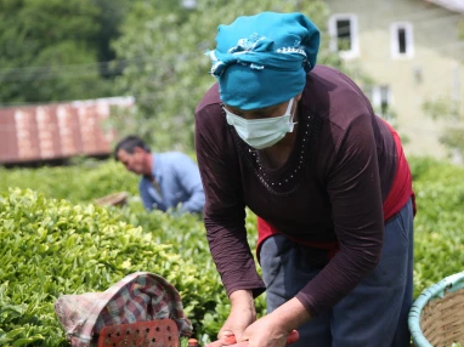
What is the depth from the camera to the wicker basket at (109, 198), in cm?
745.1
